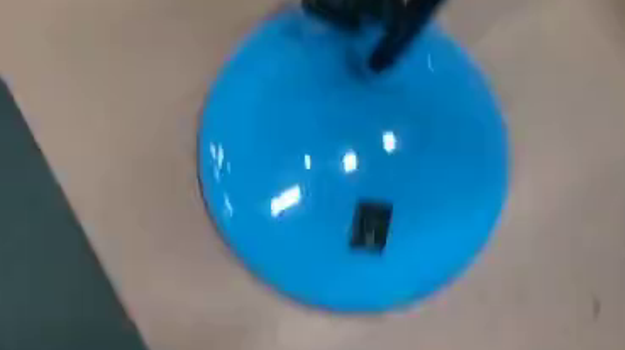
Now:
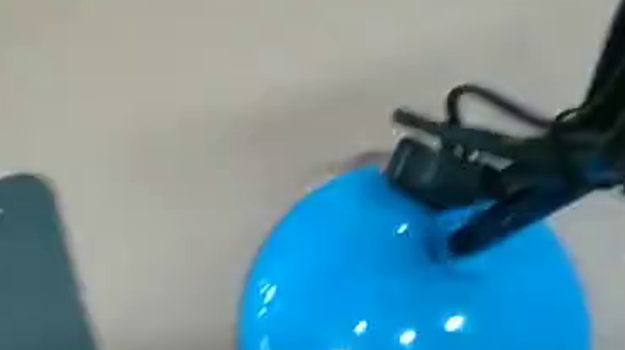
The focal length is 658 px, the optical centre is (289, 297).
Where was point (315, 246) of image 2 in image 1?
[253, 89]
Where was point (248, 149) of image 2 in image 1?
[174, 15]
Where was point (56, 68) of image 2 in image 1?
out of view
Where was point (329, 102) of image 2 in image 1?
out of view
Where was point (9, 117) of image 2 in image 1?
out of view
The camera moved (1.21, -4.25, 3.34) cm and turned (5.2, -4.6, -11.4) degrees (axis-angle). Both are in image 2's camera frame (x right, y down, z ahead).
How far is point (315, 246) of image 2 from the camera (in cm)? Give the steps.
Match in image 1: (253, 89)
Lens distortion: small
With the camera's turn undone = (253, 89) rotated by (-5.2, 4.6, 11.4) degrees = (341, 155)
Shift in y = 155 − 246 = -91 px
Pixels from centre = 155 − 297 = -142 px
Depth = (focal length × move down − pixels from centre × move ahead) / shift = (658 × (-4.25) − (-142) × 3.34) / (-91) = (-2796.5 − (-474.28)) / (-91) = -2322.22 / (-91) = 25.5 cm
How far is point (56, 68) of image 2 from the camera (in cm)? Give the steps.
Match in image 1: out of view, so can't triangulate
Depth by eye ≈ 25.6 cm
